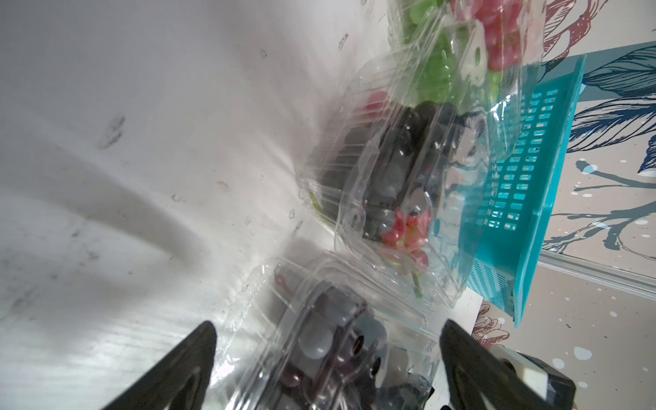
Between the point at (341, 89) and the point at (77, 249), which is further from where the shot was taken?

The point at (341, 89).

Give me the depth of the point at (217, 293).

0.121 m.

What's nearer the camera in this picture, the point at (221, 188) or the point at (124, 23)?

The point at (124, 23).

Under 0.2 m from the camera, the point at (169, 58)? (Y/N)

Y.

